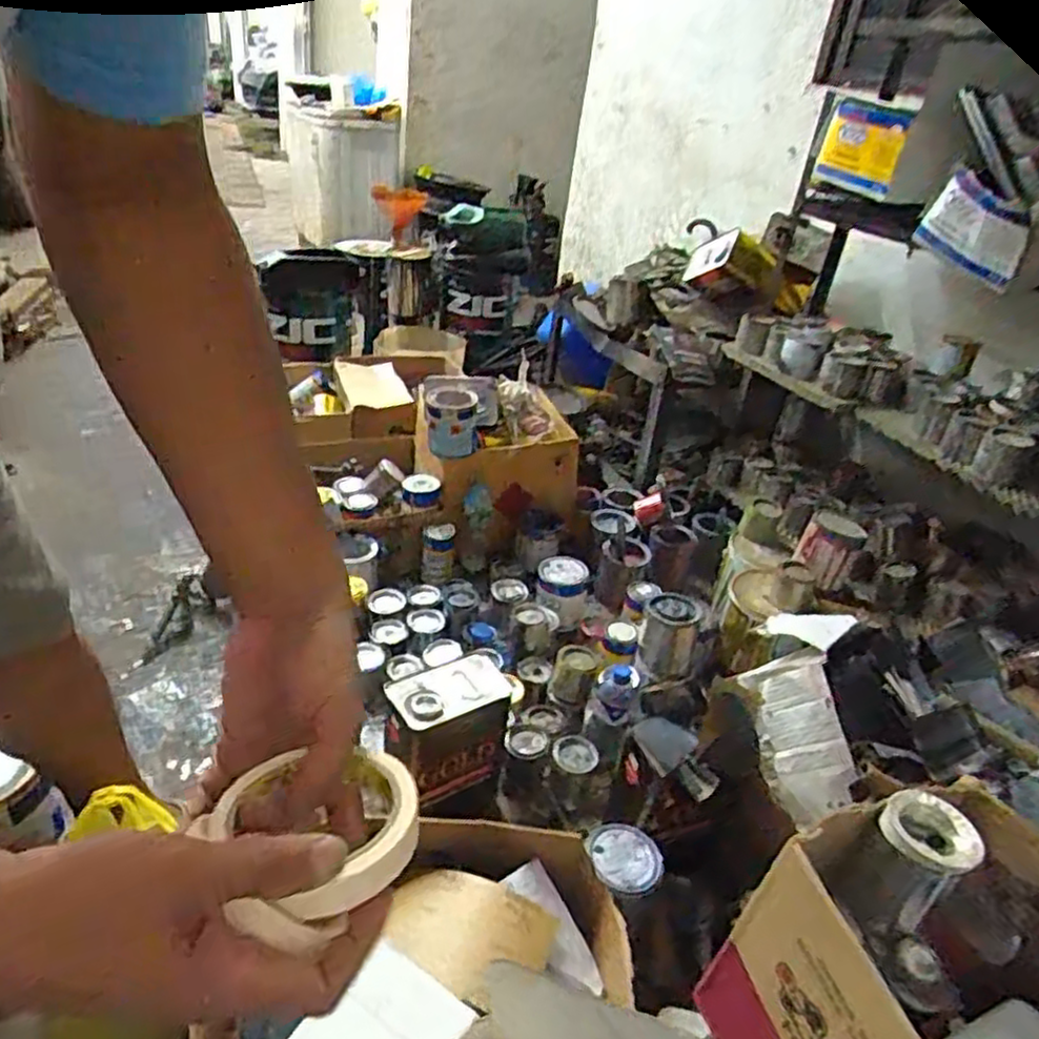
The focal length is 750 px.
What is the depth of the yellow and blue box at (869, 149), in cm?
139.5
